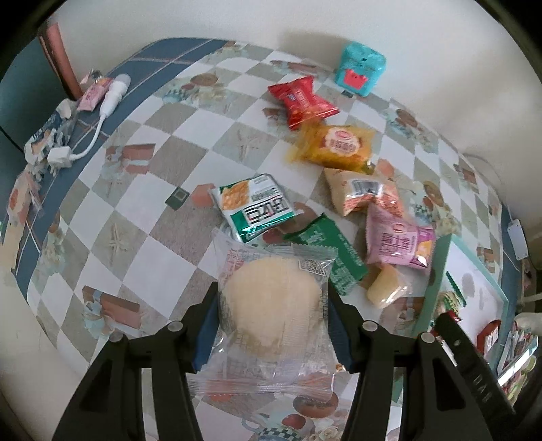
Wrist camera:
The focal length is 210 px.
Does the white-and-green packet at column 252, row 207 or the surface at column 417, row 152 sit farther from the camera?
surface at column 417, row 152
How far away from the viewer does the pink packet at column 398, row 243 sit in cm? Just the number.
18.8
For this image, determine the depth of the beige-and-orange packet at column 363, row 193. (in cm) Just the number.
19.4
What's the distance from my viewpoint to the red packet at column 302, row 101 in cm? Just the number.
23.4
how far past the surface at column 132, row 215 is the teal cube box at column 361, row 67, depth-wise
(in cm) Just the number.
4.3
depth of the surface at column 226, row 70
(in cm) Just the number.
29.3
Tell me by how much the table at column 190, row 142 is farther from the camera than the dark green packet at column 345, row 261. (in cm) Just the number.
5.1
